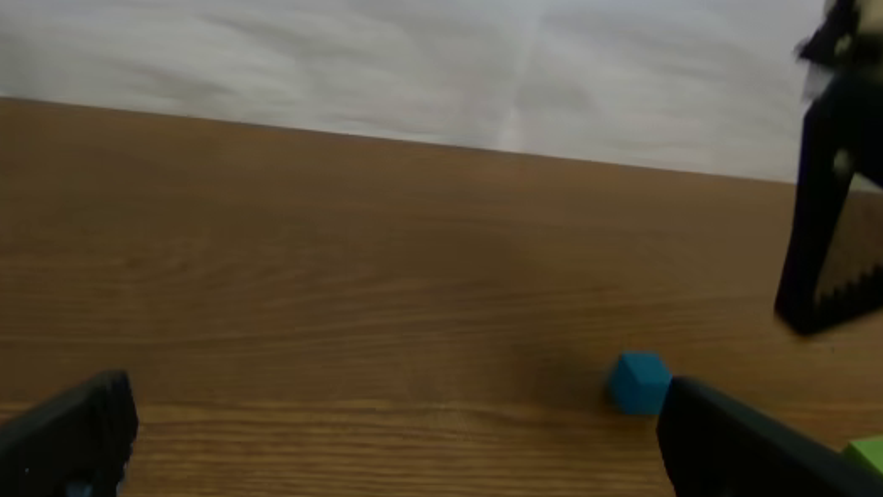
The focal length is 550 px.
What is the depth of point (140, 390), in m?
0.295
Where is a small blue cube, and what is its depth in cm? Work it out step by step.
Location: (641, 379)
Edge pixels: (641, 352), (641, 413)
Size in the image = 413 - 352 = 61 px
Real size ≈ 3.7 cm
Distance from the camera = focal length * real size / size in the image = 550 * 3.7 / 61 = 33.4 cm
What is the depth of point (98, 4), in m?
0.533
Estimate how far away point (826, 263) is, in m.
0.189
